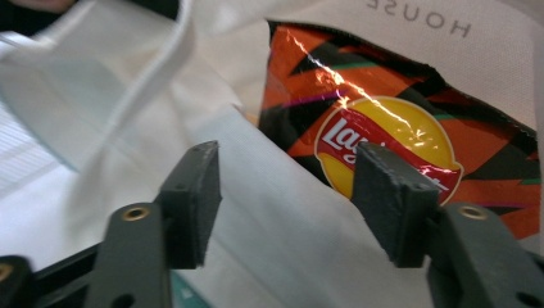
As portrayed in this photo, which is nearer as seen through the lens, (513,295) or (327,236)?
(513,295)

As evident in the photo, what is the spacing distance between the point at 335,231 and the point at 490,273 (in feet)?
0.376

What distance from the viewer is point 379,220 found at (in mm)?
90

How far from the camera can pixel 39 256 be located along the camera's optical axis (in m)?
0.209

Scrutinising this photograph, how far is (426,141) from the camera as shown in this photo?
138 millimetres

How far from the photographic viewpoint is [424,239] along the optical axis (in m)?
0.078

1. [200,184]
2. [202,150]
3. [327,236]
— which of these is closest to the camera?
[200,184]

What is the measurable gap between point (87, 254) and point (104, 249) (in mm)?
12

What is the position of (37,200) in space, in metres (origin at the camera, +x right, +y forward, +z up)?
(-0.209, 0.247, -0.041)

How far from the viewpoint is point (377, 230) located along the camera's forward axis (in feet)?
0.303

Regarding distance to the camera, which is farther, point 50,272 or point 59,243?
point 59,243

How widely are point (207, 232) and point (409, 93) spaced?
0.378 ft

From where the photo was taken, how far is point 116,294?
4.8 cm

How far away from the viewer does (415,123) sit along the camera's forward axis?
0.139 meters

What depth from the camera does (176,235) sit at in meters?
0.076

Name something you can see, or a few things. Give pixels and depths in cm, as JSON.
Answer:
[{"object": "chip bag", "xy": [385, 121], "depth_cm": 14.1}]

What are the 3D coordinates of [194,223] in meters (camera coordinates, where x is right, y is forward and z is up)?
(-0.021, 0.076, -0.019)
